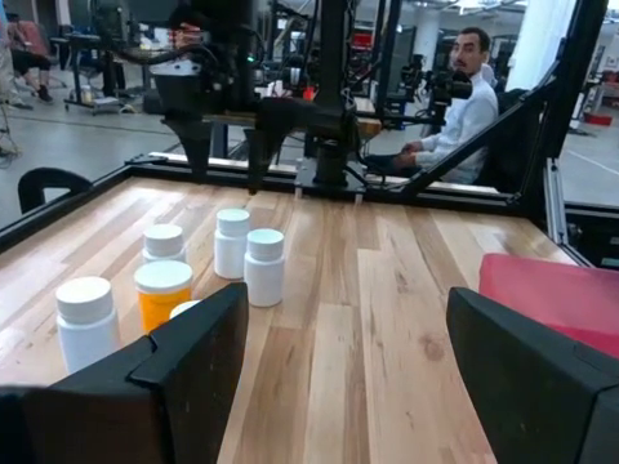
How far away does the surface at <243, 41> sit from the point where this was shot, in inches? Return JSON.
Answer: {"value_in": 15.8}
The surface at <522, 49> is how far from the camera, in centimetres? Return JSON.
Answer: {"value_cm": 372.5}
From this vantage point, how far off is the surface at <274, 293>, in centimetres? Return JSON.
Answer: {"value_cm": 42.6}
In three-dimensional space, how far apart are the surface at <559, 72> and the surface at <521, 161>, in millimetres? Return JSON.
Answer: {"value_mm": 167}
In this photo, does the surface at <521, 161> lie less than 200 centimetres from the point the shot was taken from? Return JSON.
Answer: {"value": true}
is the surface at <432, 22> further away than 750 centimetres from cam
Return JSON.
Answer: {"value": false}
